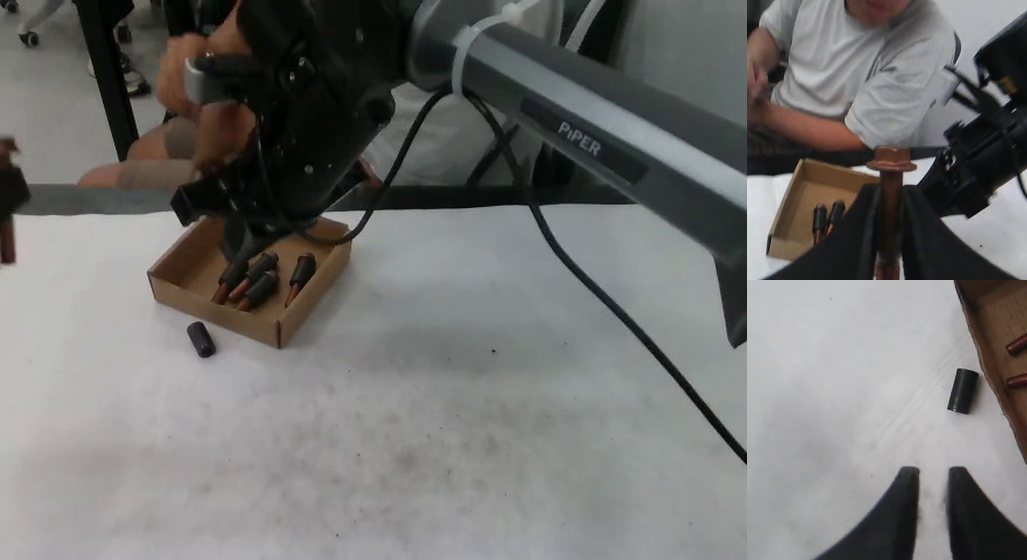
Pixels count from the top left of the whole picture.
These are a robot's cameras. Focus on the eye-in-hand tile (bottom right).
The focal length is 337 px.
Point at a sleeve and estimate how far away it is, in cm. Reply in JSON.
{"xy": [963, 390], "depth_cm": 26.0}
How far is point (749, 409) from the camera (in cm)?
33.4
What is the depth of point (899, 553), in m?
0.067
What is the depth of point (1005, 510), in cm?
25.4
